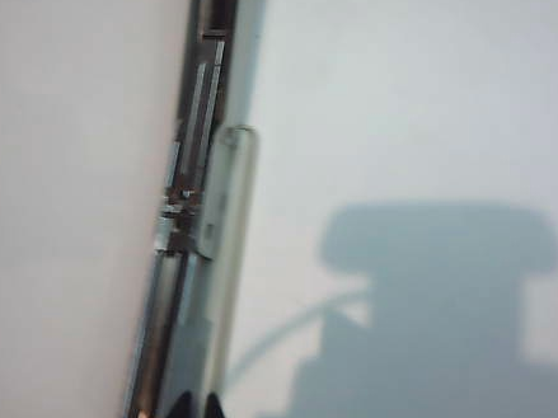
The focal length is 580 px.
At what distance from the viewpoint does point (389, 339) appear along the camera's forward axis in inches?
8.86

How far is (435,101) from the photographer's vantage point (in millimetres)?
239

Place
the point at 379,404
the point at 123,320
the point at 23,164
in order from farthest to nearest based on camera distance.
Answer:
1. the point at 23,164
2. the point at 123,320
3. the point at 379,404

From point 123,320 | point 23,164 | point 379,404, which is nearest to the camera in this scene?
point 379,404

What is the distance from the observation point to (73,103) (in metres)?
0.269

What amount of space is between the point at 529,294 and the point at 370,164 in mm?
76

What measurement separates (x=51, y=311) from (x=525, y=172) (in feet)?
0.671

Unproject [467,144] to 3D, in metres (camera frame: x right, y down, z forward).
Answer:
(0.075, -0.026, 0.233)

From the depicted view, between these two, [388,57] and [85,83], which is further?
[85,83]

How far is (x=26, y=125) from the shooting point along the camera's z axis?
27.2cm

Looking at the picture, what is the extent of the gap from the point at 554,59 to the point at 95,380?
227 mm

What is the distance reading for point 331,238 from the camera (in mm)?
236

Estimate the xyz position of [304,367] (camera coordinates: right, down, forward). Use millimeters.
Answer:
(10, 62, 229)

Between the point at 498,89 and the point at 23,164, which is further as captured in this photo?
the point at 23,164

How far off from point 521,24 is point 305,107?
93 mm

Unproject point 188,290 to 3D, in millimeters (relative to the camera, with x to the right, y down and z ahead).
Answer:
(-34, 30, 215)

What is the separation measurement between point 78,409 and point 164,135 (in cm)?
12.2

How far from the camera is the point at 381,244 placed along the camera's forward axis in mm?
232

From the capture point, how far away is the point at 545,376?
214 mm

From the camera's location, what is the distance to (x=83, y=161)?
0.262 metres

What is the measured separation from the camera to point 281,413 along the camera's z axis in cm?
22.7

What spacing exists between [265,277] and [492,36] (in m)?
0.136
